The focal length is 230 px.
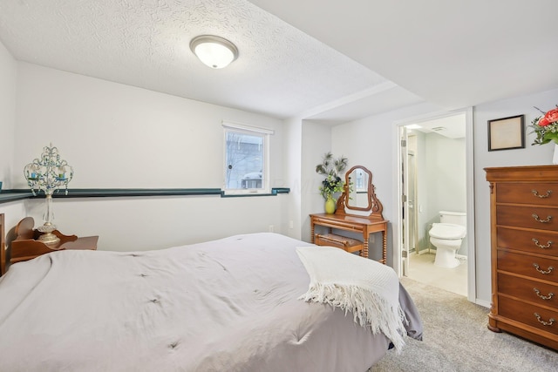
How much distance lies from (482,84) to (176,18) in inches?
91.9

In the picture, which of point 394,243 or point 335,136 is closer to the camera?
point 394,243

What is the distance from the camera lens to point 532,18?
1.13m

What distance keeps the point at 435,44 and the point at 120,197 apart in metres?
2.96

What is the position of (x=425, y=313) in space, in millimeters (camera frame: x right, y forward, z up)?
(1408, 2211, -1220)

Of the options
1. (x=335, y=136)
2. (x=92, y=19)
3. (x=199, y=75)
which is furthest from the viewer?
(x=335, y=136)

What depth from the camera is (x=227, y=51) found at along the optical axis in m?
1.75

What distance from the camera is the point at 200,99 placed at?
114 inches

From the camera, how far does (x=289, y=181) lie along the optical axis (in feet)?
12.1

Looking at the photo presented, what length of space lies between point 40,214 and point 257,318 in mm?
2361

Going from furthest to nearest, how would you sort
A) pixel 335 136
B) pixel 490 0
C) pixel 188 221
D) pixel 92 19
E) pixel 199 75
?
pixel 335 136 → pixel 188 221 → pixel 199 75 → pixel 92 19 → pixel 490 0

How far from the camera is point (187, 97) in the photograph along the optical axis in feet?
9.21

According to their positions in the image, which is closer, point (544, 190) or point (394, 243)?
point (544, 190)

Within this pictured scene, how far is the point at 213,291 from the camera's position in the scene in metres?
1.23

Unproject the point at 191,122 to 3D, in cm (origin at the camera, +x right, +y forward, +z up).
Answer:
(-110, 289, 80)

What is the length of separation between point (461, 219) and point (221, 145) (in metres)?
4.04

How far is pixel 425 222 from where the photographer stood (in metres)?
4.24

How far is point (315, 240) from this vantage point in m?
3.39

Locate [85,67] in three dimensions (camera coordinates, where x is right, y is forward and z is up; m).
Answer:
(-1.77, 2.11, 1.09)

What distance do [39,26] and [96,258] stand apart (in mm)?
1624

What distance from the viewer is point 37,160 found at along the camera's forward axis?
1.99m

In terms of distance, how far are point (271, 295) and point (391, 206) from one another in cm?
240

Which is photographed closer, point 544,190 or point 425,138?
point 544,190
